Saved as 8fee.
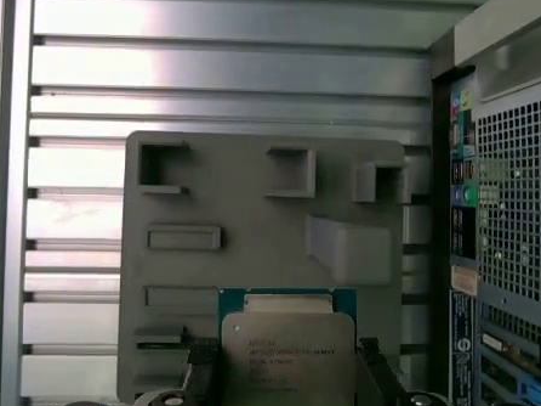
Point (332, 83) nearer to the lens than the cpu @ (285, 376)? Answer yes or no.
no

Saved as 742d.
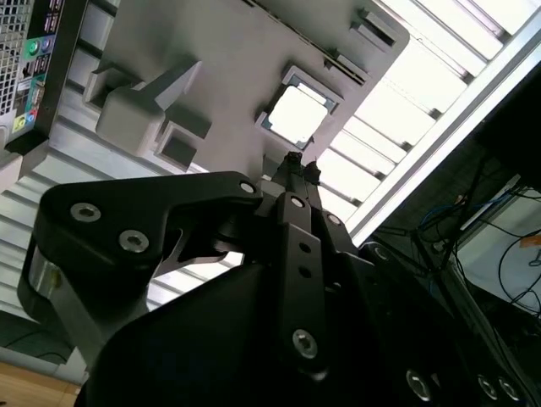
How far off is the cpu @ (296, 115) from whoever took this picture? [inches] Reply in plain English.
Maybe 11.9 inches.

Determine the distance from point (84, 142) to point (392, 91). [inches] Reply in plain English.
Around 12.2 inches, point to point.

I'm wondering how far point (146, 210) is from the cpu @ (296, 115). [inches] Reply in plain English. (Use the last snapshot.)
My estimate is 9.4 inches.

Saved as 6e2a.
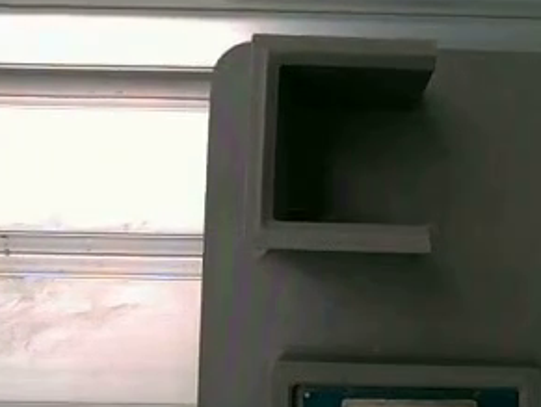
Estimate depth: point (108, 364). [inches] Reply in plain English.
Estimated at 7.0 inches.

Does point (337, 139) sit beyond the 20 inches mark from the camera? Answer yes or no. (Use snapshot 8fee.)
no

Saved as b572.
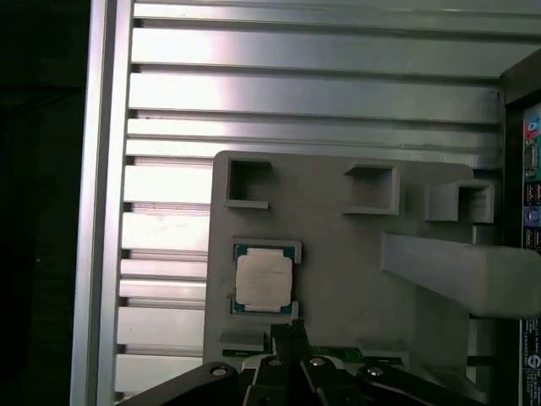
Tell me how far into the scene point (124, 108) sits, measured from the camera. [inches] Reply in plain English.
It's about 11.3 inches away.

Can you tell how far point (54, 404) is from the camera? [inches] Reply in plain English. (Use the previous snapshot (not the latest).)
Roughly 7.1 inches.

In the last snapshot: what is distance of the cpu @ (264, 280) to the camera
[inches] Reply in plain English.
I'd estimate 10.3 inches.

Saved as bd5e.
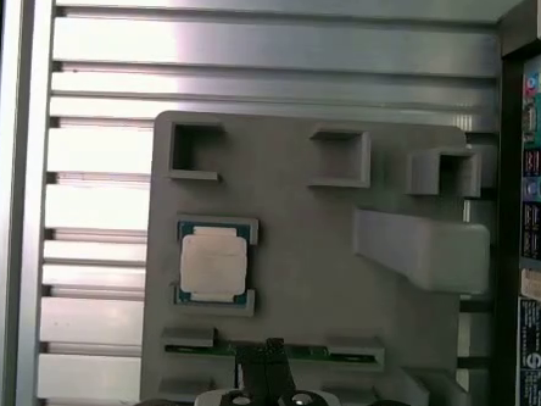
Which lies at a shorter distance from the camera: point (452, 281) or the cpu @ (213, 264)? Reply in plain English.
Going with point (452, 281).

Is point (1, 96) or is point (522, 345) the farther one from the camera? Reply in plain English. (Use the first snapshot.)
Point (1, 96) is more distant.

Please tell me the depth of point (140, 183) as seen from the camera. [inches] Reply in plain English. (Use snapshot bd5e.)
Somewhere near 13.2 inches.

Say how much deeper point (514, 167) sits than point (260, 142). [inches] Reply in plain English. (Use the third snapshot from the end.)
Something like 1.3 inches.

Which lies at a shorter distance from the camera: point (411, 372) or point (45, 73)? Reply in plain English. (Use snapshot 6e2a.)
Point (411, 372) is nearer.

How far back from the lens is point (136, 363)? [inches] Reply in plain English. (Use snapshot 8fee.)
14.5 inches from the camera.

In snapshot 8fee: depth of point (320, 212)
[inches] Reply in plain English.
The camera is 14.9 inches from point (320, 212).

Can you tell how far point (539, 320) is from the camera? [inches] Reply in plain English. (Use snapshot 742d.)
Approximately 62.9 inches.

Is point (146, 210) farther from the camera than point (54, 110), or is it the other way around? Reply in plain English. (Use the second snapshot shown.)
Point (54, 110) is further away.

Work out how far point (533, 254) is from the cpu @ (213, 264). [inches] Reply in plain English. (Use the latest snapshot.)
About 8.2 inches, straight-line.

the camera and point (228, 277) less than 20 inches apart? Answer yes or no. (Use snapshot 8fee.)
yes

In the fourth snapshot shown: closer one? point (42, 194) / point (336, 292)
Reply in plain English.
point (336, 292)

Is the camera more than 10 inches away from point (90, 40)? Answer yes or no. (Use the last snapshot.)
yes

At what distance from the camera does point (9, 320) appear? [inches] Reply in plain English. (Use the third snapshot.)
7.2 inches or so.

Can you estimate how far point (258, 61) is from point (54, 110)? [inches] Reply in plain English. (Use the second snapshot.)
Around 7.6 inches, point to point.

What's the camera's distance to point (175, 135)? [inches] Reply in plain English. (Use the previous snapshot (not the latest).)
The depth is 11.3 inches.

